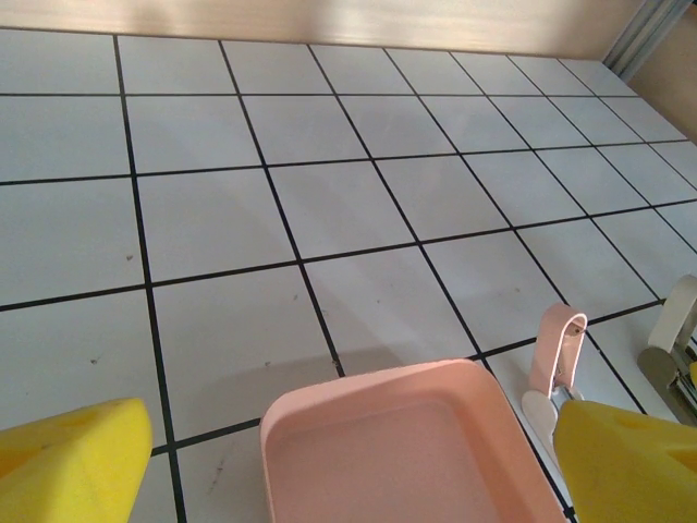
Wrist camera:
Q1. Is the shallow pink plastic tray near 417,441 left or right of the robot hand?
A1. I'd say right.

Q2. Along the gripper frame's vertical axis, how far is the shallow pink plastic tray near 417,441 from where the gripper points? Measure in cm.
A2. Shift 12.9 cm down.

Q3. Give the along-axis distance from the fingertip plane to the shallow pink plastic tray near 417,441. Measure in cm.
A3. Looks like 10.7 cm.

